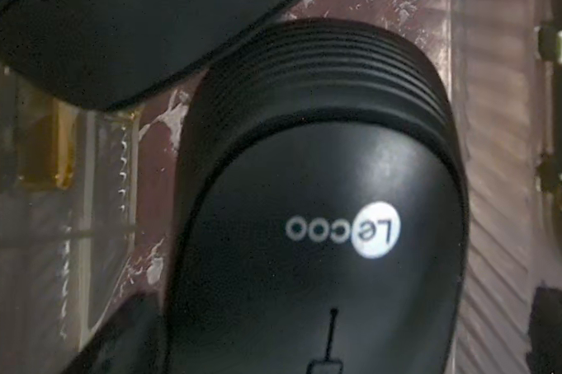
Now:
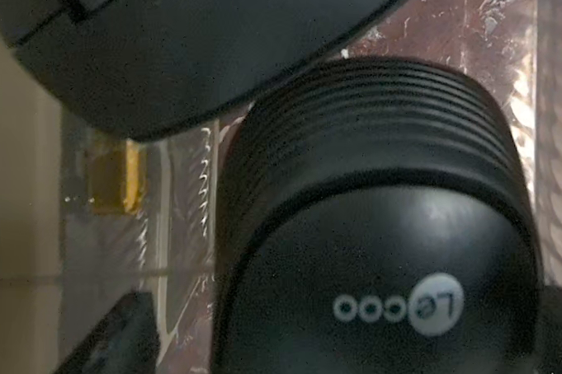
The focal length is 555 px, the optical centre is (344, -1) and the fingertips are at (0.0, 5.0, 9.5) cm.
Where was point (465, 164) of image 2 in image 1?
[401, 107]
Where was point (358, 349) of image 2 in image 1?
[305, 269]
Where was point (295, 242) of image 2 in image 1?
[252, 170]
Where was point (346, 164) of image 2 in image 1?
[298, 103]
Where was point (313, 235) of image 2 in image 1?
[269, 164]
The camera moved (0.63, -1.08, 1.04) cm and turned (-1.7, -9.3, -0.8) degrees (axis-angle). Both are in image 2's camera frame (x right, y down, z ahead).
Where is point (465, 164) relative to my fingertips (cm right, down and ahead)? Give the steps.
In image 1: (401, 107)
Lens distortion: small
With the camera's turn undone = (401, 107) rotated by (1.7, 9.3, 0.8) degrees = (492, 94)
Shift in y = 94 − 164 = -70 px
Pixels from centre = 94 − (-1) = 95 px
Depth = (focal length × move down − pixels from centre × move ahead) ÷ shift = (555 × (-1.08) − 95 × 1.04) ÷ (-70) = (-599.4 − 98.8) ÷ (-70) = -698.2 ÷ (-70) = 10.0 cm
Right of the camera ≈ 2.2 cm
Down from the camera ≈ 2.8 cm
Offset = (right, down, depth) − fingertips = (2.2, 2.8, 10.0) − (0.0, 5.0, 9.5) = (2.2, -2.2, 0.5) cm
Between the fingers? no
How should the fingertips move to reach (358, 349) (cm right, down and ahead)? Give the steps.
In image 1: (305, 269)
Lens distortion: small
With the camera's turn undone = (305, 269) rotated by (1.7, 9.3, 0.8) degrees = (392, 249)
Shift in y = 249 − 349 = -100 px
Pixels from centre = 249 − (-1) = 250 px
Depth = (focal length × move down − pixels from centre × move ahead) ÷ shift = (555 × (-1.08) − 250 × 1.04) ÷ (-100) = (-599.4 − 260) ÷ (-100) = -859.4 ÷ (-100) = 8.6 cm
Right of the camera ≈ 0.2 cm
Down from the camera ≈ 5.1 cm
Offset = (right, down, depth) − fingertips = (0.2, 5.1, 8.6) − (0.0, 5.0, 9.5) = (0.2, 0.1, -0.9) cm
Between the fingers? yes
